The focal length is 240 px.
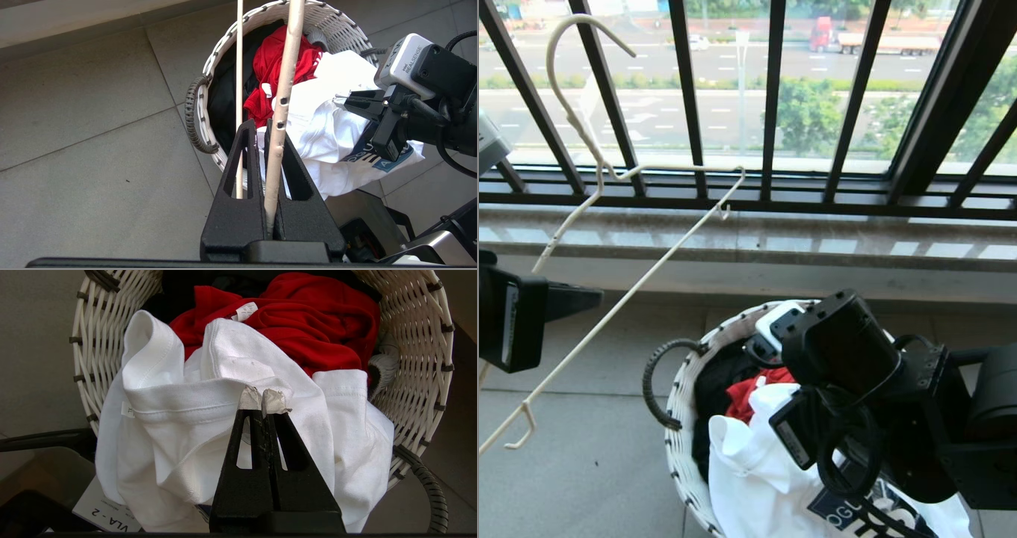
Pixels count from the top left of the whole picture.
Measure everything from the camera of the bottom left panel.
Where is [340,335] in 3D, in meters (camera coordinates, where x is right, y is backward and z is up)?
(0.104, -0.252, 0.070)

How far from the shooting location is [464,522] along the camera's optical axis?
68.9 centimetres

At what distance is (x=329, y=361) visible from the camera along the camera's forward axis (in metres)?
0.229

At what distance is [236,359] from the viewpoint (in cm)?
17.2

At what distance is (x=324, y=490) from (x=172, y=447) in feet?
0.389

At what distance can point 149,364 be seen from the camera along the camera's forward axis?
0.186 metres

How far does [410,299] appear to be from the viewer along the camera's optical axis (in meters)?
0.250

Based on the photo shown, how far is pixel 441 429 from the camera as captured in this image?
61.0 centimetres

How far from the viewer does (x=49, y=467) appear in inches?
13.58

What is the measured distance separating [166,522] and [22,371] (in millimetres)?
568

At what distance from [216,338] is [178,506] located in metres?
0.146

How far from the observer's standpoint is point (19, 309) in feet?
1.717

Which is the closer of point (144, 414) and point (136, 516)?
point (144, 414)

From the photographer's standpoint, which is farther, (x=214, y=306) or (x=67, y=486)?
(x=67, y=486)

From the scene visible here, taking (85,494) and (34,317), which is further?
(34,317)

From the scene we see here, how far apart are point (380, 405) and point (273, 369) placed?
21.4cm

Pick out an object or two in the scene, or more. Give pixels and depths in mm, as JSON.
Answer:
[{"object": "red garment", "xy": [305, 326], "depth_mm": 233}, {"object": "white garment", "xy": [185, 399], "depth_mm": 163}]

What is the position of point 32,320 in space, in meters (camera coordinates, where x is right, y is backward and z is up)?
(-0.449, -0.529, 0.179)
